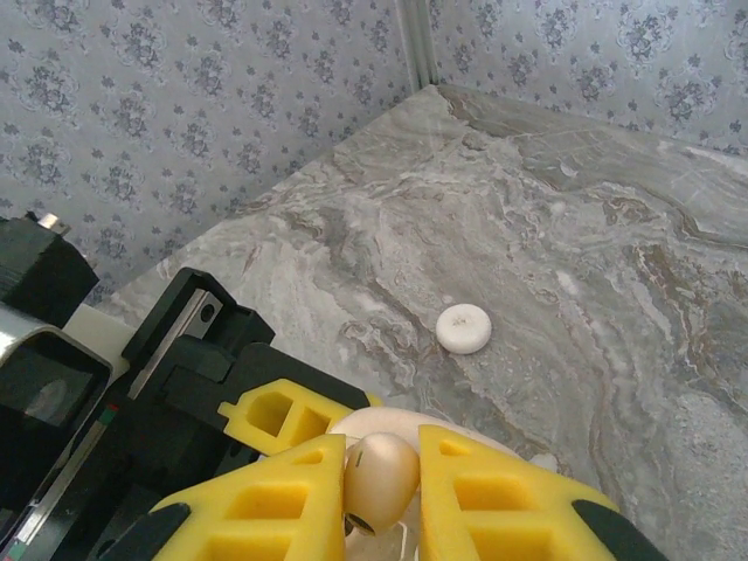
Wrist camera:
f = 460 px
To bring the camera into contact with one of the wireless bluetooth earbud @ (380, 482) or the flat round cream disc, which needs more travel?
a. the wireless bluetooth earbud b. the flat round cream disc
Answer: b
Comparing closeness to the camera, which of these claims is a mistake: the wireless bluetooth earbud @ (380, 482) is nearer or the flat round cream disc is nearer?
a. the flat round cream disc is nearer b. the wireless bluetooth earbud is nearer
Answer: a
